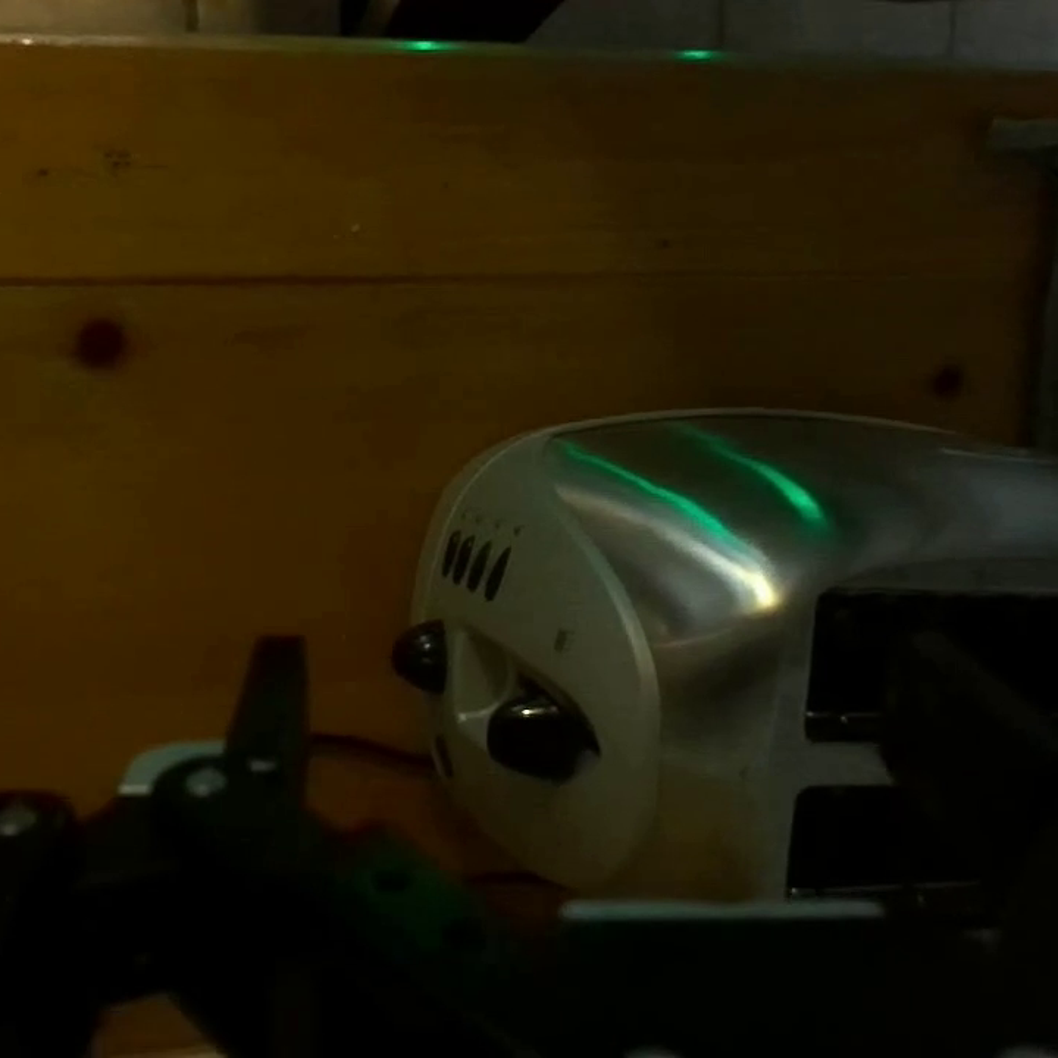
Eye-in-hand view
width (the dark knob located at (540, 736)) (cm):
2.4
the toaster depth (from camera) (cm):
27.3
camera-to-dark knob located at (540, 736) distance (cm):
27.2
